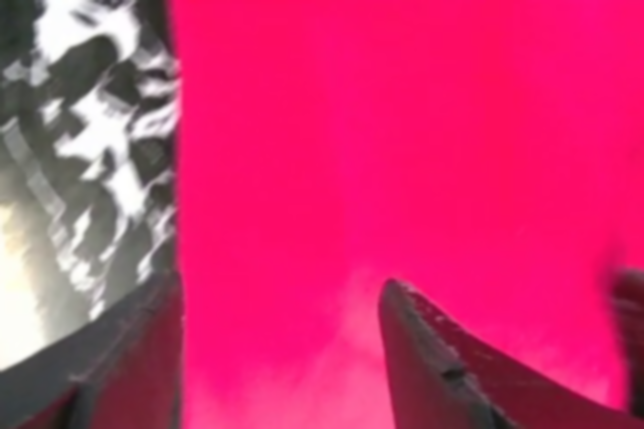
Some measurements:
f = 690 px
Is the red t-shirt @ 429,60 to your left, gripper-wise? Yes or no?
No.
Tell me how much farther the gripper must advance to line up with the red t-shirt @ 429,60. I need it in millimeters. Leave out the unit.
79
